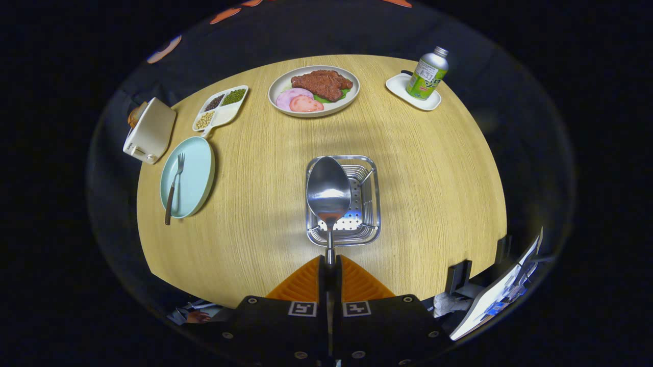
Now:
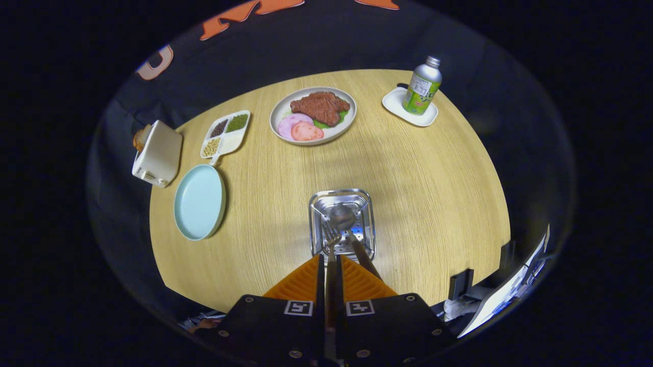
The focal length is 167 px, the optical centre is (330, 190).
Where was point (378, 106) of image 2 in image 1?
[381, 87]
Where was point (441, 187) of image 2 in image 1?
[442, 170]
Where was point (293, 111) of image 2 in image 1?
[293, 86]
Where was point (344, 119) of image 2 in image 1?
[346, 95]
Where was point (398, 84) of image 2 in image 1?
[402, 71]
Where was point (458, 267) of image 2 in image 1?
[456, 257]
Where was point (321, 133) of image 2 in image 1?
[321, 107]
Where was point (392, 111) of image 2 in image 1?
[395, 93]
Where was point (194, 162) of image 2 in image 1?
[185, 136]
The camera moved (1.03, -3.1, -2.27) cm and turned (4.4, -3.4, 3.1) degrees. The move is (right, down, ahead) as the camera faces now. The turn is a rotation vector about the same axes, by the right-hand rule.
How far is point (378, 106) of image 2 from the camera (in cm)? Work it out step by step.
Same point in image 1: (381, 87)
Lens distortion: too large to triangulate
Estimated depth ~ 37.0 cm
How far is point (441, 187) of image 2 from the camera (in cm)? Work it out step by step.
Same point in image 1: (442, 170)
Lens distortion: too large to triangulate
Estimated depth ~ 29.7 cm
